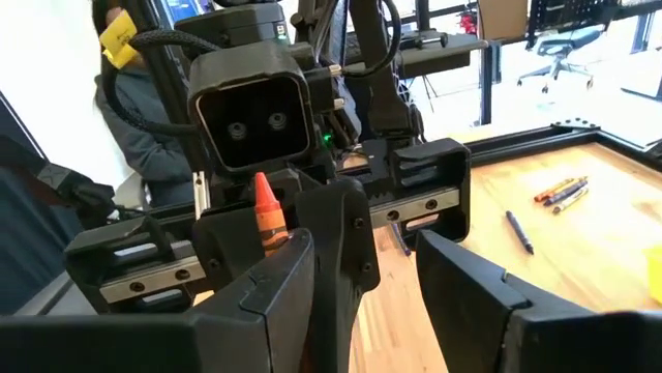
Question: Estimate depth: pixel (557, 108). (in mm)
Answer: 2849 mm

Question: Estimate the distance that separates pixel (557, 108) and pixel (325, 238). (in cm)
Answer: 337.9 cm

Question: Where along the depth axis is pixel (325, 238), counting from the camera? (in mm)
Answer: 130 mm

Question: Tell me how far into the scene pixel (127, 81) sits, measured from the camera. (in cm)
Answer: 113.9 cm

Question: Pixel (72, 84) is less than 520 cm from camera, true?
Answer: Yes

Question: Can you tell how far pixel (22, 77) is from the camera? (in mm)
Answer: 1893 mm

